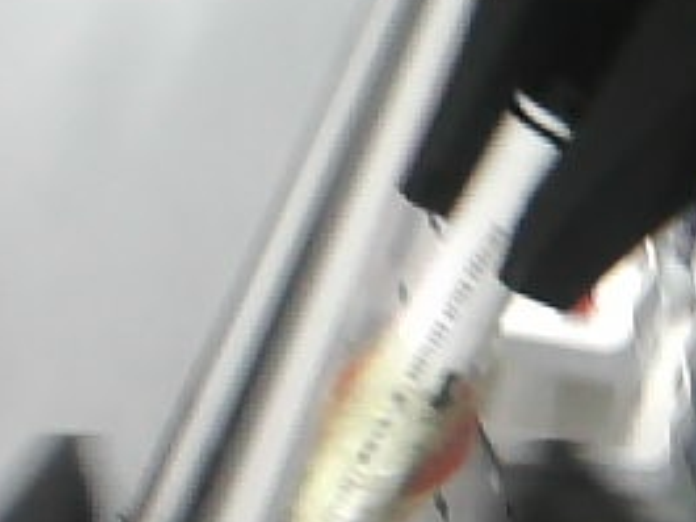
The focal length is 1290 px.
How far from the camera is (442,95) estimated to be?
19.9cm

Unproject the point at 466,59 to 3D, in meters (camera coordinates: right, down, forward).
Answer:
(0.018, -0.031, 0.195)

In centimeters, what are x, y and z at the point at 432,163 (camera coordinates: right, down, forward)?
(1.3, -1.5, 20.0)

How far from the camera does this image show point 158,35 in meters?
0.333

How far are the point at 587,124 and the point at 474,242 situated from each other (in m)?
0.027

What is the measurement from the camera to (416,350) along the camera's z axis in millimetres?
208

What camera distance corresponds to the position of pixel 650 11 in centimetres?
17.8

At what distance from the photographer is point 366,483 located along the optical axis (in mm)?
217

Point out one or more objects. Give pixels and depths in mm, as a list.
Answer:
- marker (387, 421): 213 mm

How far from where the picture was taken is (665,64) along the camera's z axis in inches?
6.96

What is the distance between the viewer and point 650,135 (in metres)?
0.181

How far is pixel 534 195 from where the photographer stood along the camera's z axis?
7.53 inches
